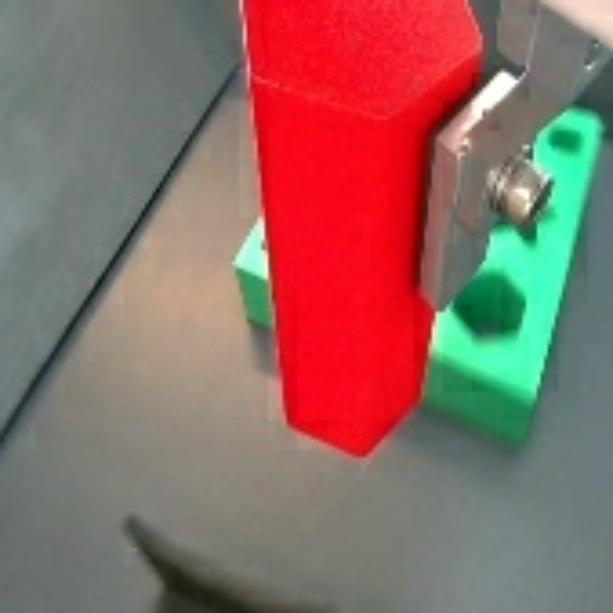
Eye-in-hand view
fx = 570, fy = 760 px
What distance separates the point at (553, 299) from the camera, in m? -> around 0.381 meters
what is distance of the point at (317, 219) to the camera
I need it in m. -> around 0.121 meters
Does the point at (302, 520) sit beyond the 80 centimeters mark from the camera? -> no
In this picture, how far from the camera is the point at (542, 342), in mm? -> around 365 millimeters
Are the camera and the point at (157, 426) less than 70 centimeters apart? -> yes
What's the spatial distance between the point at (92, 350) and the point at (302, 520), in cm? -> around 21.4 centimeters
